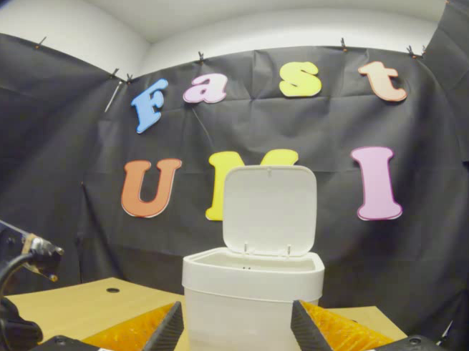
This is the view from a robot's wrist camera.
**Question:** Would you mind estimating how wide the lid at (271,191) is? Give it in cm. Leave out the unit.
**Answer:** 19

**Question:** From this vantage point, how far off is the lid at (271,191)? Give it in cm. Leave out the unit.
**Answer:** 46

